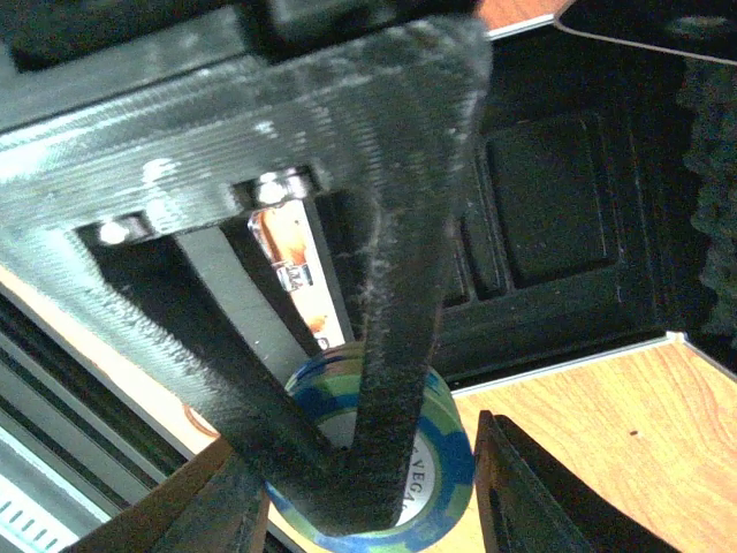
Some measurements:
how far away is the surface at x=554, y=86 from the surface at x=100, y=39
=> Around 278 mm.
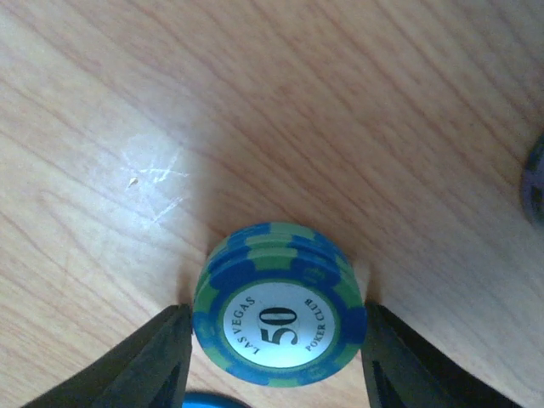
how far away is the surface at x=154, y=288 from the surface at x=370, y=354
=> Around 60 mm.
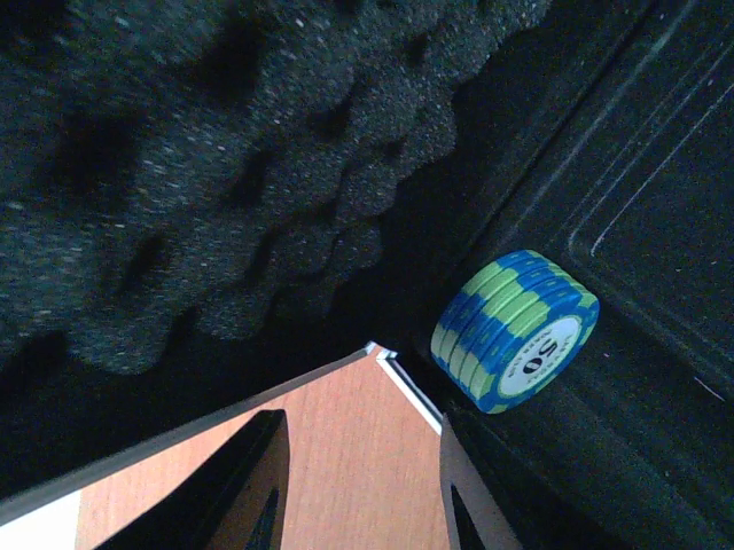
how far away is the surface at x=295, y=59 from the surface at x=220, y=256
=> Around 32 mm.
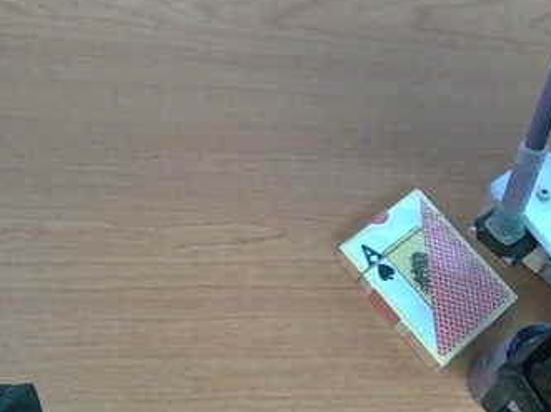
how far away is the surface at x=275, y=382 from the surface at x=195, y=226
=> Around 108 mm.
